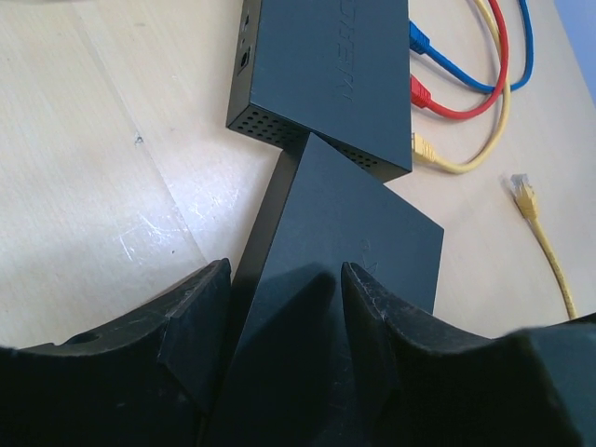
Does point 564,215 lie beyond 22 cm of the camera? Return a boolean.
true

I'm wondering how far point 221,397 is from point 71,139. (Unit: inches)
Roughly 4.1 in in a straight line.

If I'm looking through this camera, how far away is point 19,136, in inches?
It's about 4.7 in away.

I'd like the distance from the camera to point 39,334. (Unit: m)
Somewhere near 0.113 m.

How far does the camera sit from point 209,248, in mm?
Somewhere near 150 mm.

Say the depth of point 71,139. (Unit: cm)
Roughly 12.8 cm.

